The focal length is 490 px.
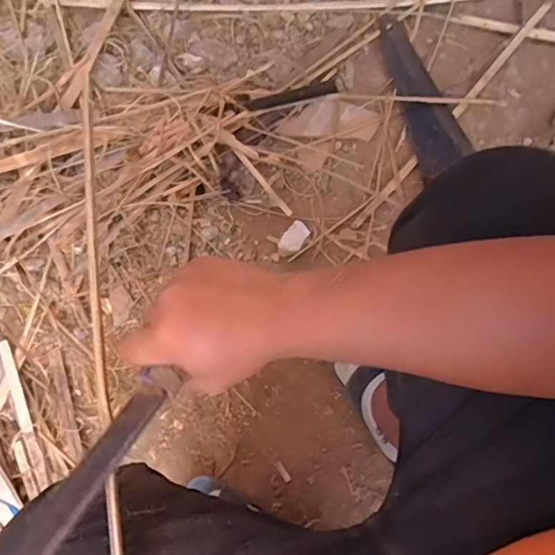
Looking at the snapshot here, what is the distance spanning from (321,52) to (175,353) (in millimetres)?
814

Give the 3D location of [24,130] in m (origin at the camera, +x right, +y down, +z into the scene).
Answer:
(-0.448, -0.260, 0.866)

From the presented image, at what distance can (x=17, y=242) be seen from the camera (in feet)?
2.658

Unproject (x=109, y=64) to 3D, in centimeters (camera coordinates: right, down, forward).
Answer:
(-31.3, -39.7, 91.2)

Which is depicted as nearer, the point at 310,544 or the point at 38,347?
the point at 310,544

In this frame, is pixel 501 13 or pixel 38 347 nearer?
pixel 38 347

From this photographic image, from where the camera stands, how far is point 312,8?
96.2cm

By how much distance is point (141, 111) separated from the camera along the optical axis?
829 mm

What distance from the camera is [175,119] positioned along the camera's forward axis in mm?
789

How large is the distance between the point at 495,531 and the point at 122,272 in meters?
0.654

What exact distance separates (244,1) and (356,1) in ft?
0.734

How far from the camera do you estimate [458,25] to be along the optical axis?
3.076 feet

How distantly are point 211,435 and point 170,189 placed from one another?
39.7 cm

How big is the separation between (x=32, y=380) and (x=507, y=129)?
35.45 inches

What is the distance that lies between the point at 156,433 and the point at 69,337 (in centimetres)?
20.9

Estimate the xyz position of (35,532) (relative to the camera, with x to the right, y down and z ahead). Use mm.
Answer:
(-144, 151, 290)

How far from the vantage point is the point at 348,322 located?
1.036ft

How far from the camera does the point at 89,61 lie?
2.884ft

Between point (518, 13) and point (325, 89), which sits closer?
point (325, 89)

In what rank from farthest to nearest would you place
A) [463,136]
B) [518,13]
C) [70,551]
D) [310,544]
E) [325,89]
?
[518,13] → [463,136] → [325,89] → [310,544] → [70,551]

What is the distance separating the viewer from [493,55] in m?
0.924

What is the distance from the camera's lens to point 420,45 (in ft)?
3.071

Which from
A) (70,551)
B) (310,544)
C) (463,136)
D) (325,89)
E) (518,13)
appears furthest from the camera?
(518,13)
